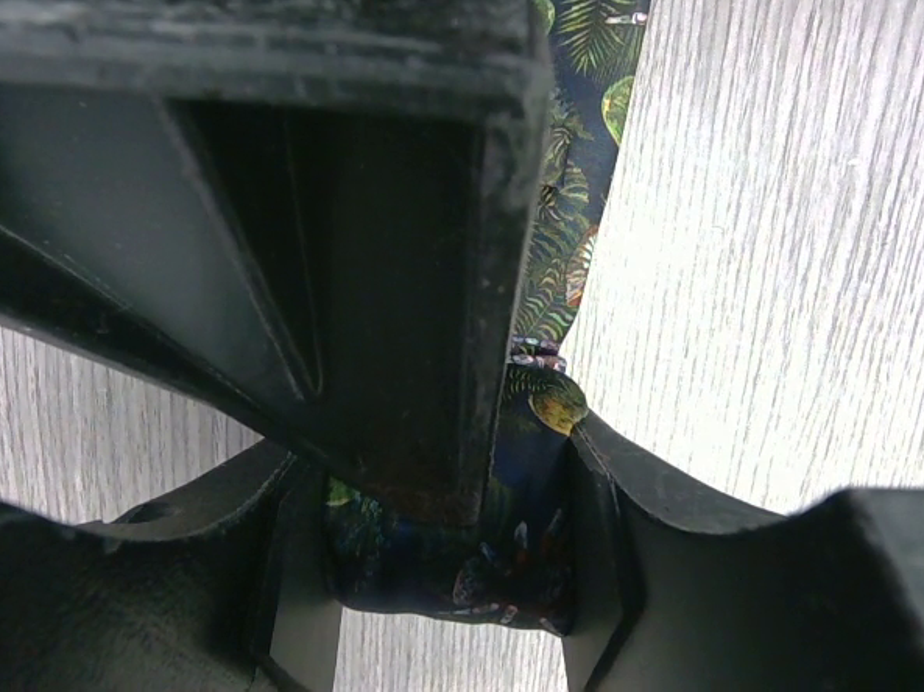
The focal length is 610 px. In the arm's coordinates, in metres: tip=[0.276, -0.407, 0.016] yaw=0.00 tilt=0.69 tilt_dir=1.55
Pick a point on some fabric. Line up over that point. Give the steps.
Fabric: at (500, 571)
Where the gripper would land: (448, 396)
Gap right in the image ≈ 0.008 m
Gap up in the image ≈ -0.014 m
Image right, in the arm's axes = (cos(yaw), sin(yaw)) = (cos(0.00), sin(0.00)) = (1.000, 0.000)
Image up, in the arm's axes = (-sin(yaw), cos(yaw)) = (0.000, 1.000)
Move = gap right × image right + gap up × image up = 0.008 × (1.000, 0.000) + (-0.014) × (0.000, 1.000) = (0.008, -0.014) m
Goal = tip + move = (0.276, -0.407) + (0.008, -0.014) = (0.284, -0.421) m
Distance to move = √(0.008² + (-0.014)²) = 0.016 m
Lined up already (within 0.02 m)? 0.016 < 0.02, so yes
